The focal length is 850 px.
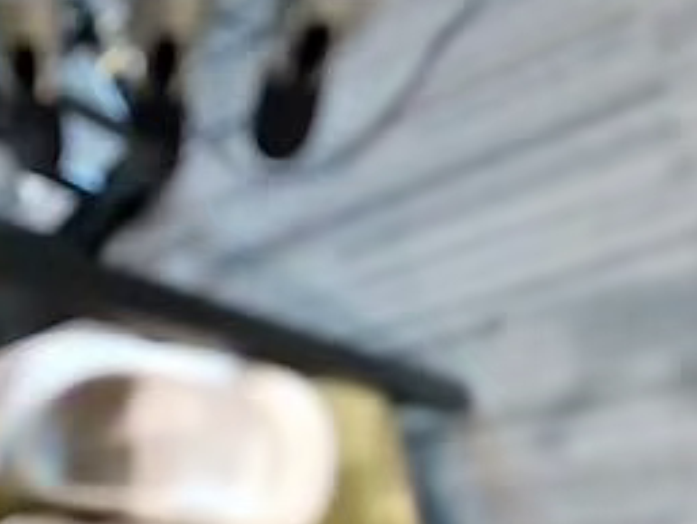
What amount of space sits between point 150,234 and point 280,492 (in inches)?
22.62

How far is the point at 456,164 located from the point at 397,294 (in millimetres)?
120

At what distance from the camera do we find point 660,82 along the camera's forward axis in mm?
709

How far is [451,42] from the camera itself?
31.51 inches

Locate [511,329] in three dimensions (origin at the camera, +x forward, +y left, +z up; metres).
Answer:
(0.730, -0.122, -0.055)

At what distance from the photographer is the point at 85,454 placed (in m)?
0.48

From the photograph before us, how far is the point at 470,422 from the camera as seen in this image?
0.73 meters

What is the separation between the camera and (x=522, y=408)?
28.21 inches

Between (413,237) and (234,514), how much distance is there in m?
0.38

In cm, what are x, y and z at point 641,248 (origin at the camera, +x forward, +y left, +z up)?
(69.4, -20.0, 0.8)

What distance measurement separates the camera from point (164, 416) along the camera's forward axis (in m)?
0.48

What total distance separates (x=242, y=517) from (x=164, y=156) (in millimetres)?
314

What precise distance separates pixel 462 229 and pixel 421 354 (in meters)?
0.11

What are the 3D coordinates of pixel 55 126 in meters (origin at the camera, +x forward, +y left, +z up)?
(0.179, 0.063, 0.030)

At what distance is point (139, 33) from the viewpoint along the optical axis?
143 millimetres

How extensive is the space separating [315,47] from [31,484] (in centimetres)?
41.6

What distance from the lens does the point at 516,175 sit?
0.75 meters

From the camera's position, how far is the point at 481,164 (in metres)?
0.77
